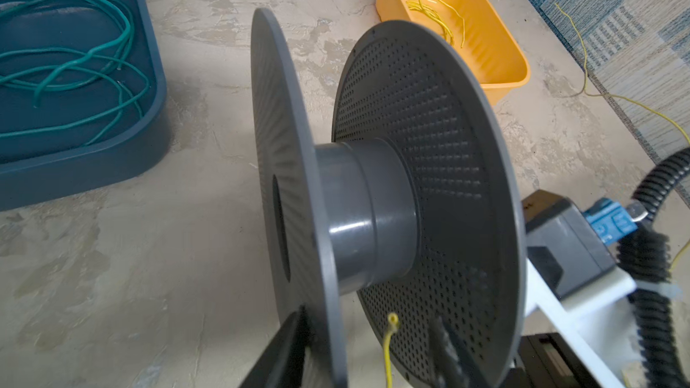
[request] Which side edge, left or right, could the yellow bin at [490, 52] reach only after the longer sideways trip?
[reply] left
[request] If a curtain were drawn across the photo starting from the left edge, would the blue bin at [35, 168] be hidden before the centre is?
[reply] yes
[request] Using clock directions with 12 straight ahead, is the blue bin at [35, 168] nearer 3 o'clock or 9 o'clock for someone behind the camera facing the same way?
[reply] 9 o'clock
